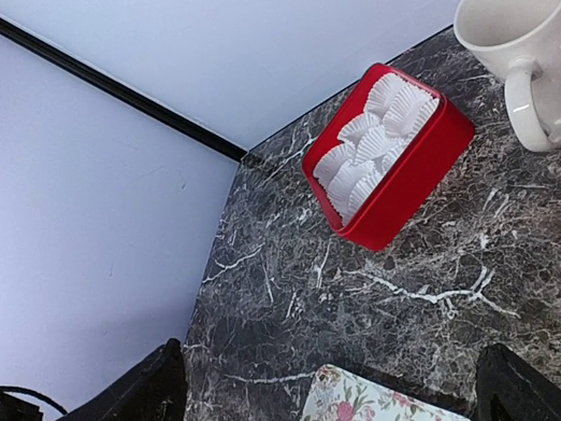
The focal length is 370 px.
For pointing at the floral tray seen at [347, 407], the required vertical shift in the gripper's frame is down.
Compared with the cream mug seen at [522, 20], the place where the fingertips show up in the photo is lower.
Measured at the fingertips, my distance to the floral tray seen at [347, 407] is 0.29 m.
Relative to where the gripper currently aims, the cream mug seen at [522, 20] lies 0.15 m right and 0.10 m up.
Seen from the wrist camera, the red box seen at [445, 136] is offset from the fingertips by 0.11 m right.
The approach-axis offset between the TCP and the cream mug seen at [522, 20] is 0.21 m.
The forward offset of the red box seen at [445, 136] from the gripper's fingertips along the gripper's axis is 0.28 m.
